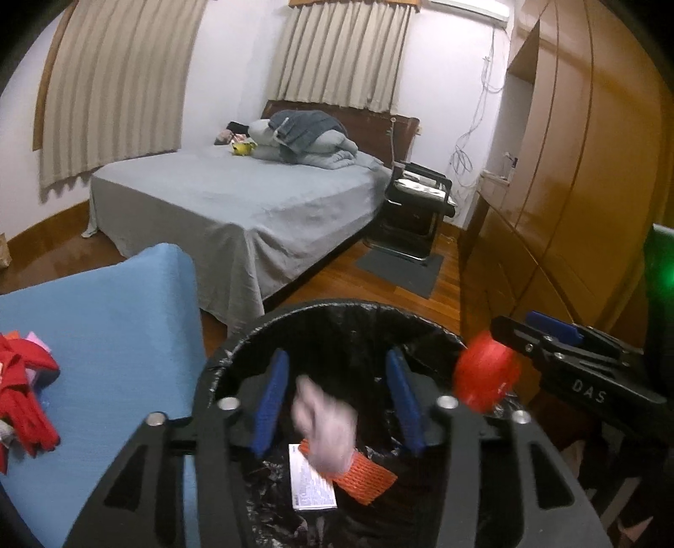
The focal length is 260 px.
closer to camera: the spot at pixel <449, 269> or the spot at pixel <468, 328>?
the spot at pixel <468, 328>
closer to camera: the spot at pixel <293, 271> or the spot at pixel <403, 272>?
the spot at pixel <293, 271>
closer to camera: the spot at pixel <359, 113> or the spot at pixel <290, 339>?
the spot at pixel <290, 339>
Range to the spot at pixel <334, 506>? (Unit: centimetres)
22.9 cm
I want to know how far the spot at pixel <334, 506> is from the spot at pixel <290, 339>. (Unit: centimetres)
22.3 cm
